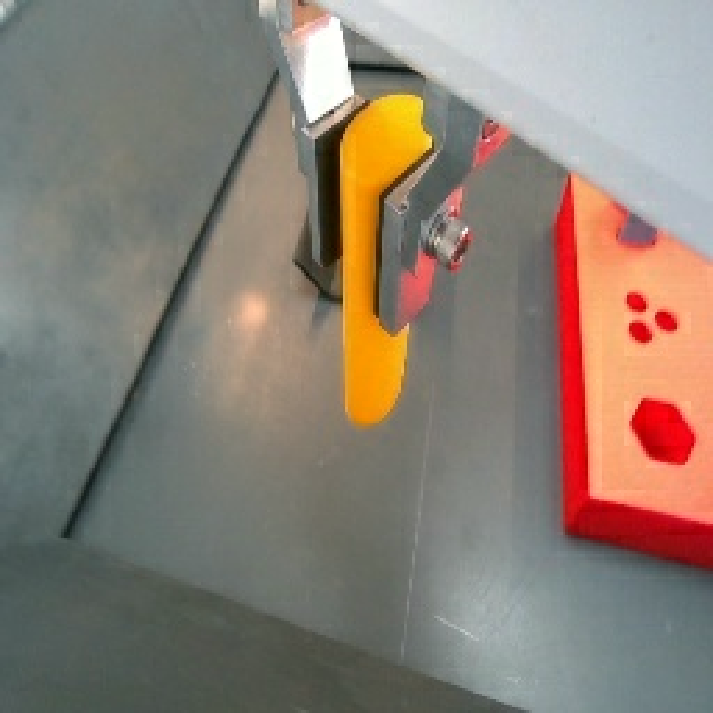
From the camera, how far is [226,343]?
15.30 inches

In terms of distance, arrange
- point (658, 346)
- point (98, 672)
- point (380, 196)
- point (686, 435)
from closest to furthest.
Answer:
point (380, 196)
point (98, 672)
point (686, 435)
point (658, 346)

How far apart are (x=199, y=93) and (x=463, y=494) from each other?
419 millimetres

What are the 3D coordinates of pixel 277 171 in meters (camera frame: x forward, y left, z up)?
(0.488, 0.080, 0.156)

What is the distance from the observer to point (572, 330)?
0.325 metres

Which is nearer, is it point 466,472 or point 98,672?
point 98,672

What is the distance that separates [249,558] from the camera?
0.303 m

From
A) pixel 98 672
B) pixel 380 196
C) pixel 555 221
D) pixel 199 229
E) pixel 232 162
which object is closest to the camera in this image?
pixel 380 196

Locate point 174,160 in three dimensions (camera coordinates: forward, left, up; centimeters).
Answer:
(44.1, 17.8, 15.1)

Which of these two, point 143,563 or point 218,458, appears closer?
point 143,563

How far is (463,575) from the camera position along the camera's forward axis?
0.286 metres

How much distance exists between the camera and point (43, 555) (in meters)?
0.292

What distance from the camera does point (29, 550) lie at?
294 mm

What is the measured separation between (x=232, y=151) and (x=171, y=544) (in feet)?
1.088

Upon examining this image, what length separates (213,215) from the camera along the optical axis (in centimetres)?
46.5

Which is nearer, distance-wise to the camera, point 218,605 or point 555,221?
point 218,605

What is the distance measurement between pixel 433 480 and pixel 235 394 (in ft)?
0.556

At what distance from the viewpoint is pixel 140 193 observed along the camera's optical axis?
0.409 meters

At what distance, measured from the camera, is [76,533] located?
32.3cm

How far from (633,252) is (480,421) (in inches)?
5.92

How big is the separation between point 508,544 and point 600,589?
58 mm

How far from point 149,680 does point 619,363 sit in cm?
31.4

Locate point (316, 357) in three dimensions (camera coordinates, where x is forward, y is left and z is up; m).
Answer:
(0.373, 0.028, -0.001)
